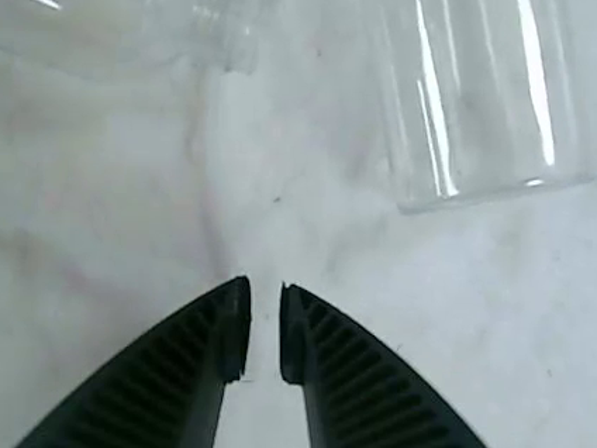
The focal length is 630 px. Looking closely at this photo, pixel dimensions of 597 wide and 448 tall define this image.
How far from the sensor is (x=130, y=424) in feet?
0.31

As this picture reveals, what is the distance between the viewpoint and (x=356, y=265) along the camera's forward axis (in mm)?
164

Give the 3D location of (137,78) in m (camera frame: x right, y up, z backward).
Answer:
(-0.041, 0.037, -0.162)

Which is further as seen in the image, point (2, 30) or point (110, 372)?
point (2, 30)

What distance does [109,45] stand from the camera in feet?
0.53

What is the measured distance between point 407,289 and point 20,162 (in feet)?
0.34

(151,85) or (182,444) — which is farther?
(151,85)

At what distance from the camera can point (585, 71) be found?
17.0 centimetres

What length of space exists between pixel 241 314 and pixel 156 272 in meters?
0.04

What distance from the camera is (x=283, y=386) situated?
163mm

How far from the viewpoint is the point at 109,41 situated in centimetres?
16.1

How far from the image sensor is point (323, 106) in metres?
0.17

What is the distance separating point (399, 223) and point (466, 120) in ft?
0.11

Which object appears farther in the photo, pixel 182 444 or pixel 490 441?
pixel 490 441

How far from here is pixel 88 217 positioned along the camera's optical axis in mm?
159

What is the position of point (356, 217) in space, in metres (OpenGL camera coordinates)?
(0.015, 0.002, -0.164)

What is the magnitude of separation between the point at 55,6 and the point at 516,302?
0.14 meters

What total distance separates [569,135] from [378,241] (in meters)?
0.06

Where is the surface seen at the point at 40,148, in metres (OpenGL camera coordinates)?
(-0.064, 0.019, -0.159)

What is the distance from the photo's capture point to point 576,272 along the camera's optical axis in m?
0.17

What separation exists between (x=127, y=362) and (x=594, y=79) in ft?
0.46
